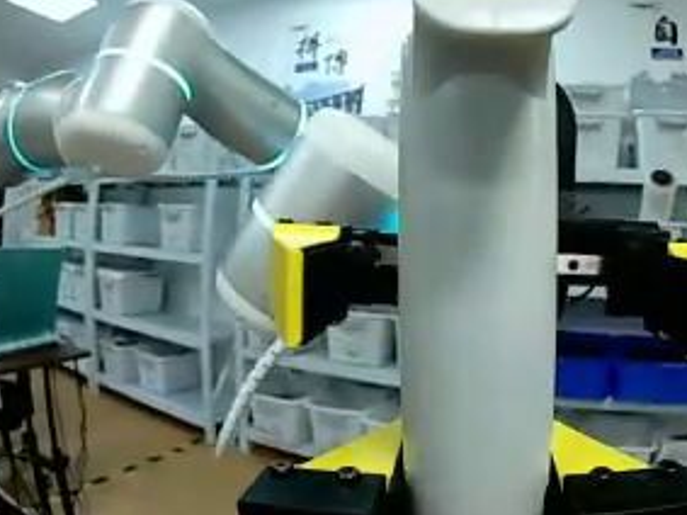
1. Is the point at (x=389, y=61) nearer the camera than the point at (x=110, y=74) is?
[a] No [b] Yes
a
2. Which of the point at (x=83, y=49) and the point at (x=668, y=365) is the camera farther from?
[a] the point at (x=83, y=49) [b] the point at (x=668, y=365)
a
3. Can you tell how far the point at (x=345, y=54) is from the camera?
[a] 1.42 m [b] 0.37 m [c] 0.72 m [d] 2.79 m
d
4. The point at (x=105, y=360) or the point at (x=185, y=144): which one is nearer the camera?
[a] the point at (x=185, y=144) [b] the point at (x=105, y=360)
a
5. Measure the point at (x=110, y=74) to the point at (x=668, y=365), straight line.
[a] 3.57 m [b] 1.76 m [c] 7.24 m
b
